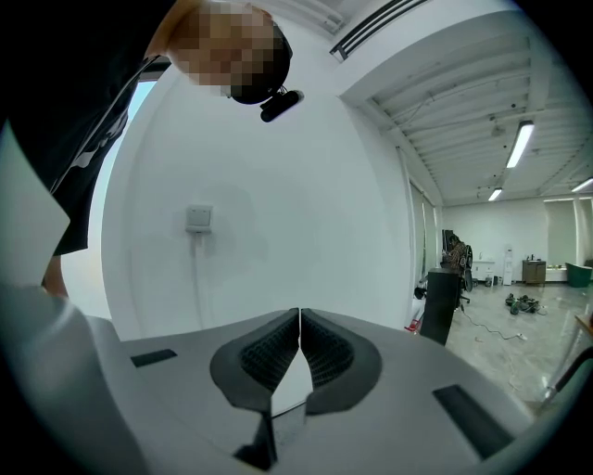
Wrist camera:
Find out if the spot at (303, 170) is farther than 1 m from the camera
no
Find out if the spot at (331, 275) is farther than 0.3 m from the camera
yes
Find out if the spot at (246, 315) is farther than 1 m from the camera
no
Find out if the spot at (263, 272) is farther than 0.98 m from the camera
no
Find out if the spot at (285, 242) is farther than 0.96 m from the camera
no
Find out if the spot at (373, 268) is farther than 1.2 m from the camera
no
how far away is the spot at (343, 212) from the camera in this shot
0.776 m
The spot at (373, 268) from the spot at (285, 242), distance?
0.715 m
